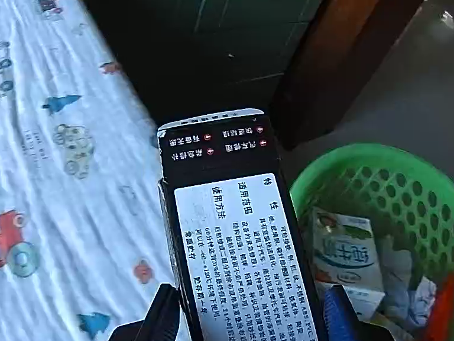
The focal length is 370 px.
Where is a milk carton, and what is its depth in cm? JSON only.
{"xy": [347, 251], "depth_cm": 32.0}
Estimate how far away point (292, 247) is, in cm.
12.1
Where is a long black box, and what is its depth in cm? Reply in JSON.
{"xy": [249, 292], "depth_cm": 11.3}
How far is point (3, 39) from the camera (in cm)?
26.1
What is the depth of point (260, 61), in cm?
100.6
